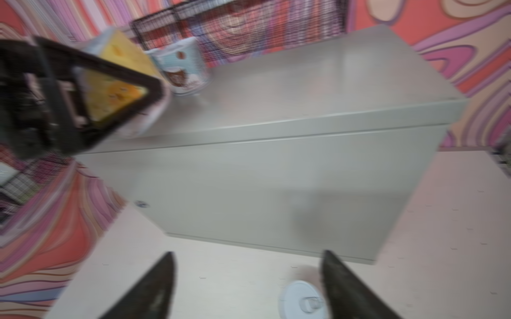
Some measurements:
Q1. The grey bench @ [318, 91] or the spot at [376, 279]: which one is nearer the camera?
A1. grey bench @ [318, 91]

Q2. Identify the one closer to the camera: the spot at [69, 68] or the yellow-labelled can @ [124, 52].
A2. spot at [69, 68]

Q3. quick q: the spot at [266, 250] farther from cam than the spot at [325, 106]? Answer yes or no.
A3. Yes.

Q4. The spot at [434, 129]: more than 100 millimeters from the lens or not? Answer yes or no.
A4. Yes.

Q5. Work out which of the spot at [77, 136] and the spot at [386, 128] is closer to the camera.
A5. spot at [77, 136]

